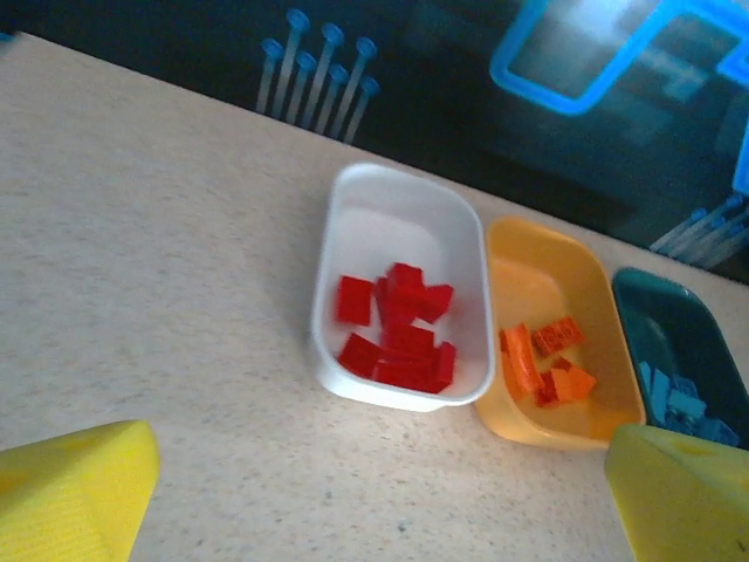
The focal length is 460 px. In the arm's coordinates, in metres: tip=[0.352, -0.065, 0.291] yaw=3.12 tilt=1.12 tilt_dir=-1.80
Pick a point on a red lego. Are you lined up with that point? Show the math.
Red lego: pixel (355, 292)
Where the gripper would land, going straight down: (222, 549)
Error right in the picture ≈ 0.077 m
Error up in the picture ≈ 0.209 m
Picture right, in the arm's axes = (cos(yaw), sin(yaw)) = (cos(3.12), sin(3.12)) = (-1.000, 0.022)
Picture up, in the arm's axes = (-sin(yaw), cos(yaw)) = (-0.022, -1.000)
Move = error right * picture right + error up * picture up = 0.077 * (-1.000, 0.022) + 0.209 * (-0.022, -1.000) = (-0.082, -0.207) m
Target = tip + move = (0.352, -0.065) + (-0.082, -0.207) = (0.270, -0.272) m
Length of the move = sqrt((-0.082)^2 + (-0.207)^2) = 0.223 m
Lined up (within 0.02 m)? 0.223 >= 0.02, so no
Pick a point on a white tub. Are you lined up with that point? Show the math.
White tub: pixel (389, 216)
Where the gripper would land, going straight down: (222, 549)
Error right in the picture ≈ 0.117 m
Error up in the picture ≈ 0.331 m
Picture right, in the arm's axes = (cos(yaw), sin(yaw)) = (cos(3.12), sin(3.12)) = (-1.000, 0.022)
Picture up, in the arm's axes = (-sin(yaw), cos(yaw)) = (-0.022, -1.000)
Move = error right * picture right + error up * picture up = 0.117 * (-1.000, 0.022) + 0.331 * (-0.022, -1.000) = (-0.124, -0.328) m
Target = tip + move = (0.352, -0.065) + (-0.124, -0.328) = (0.228, -0.393) m
Length of the move = sqrt((-0.124)^2 + (-0.328)^2) = 0.351 m
Lined up (within 0.02 m)? 0.351 >= 0.02, so no
